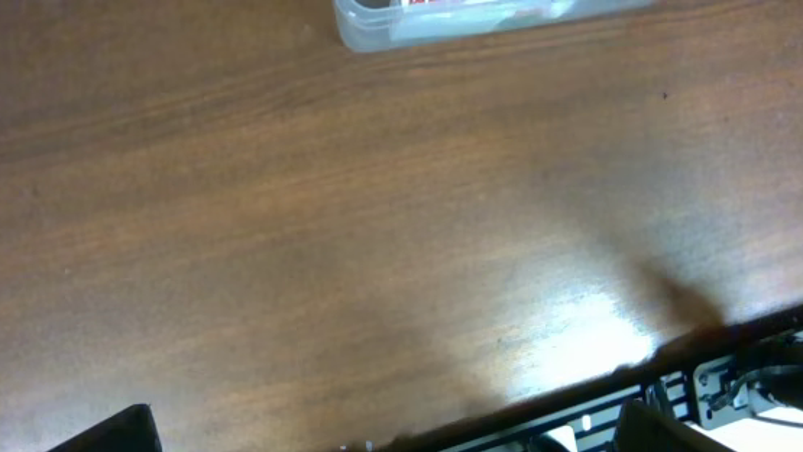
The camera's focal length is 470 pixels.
Would a 10 cm advance of the TCP along its approach vector fall short of the container at x=381, y=23? yes
how do i move the hand so it points straight at the container at x=381, y=23, left/right and up/down
Measure in cm. left: 0.6 cm, up: 7.7 cm
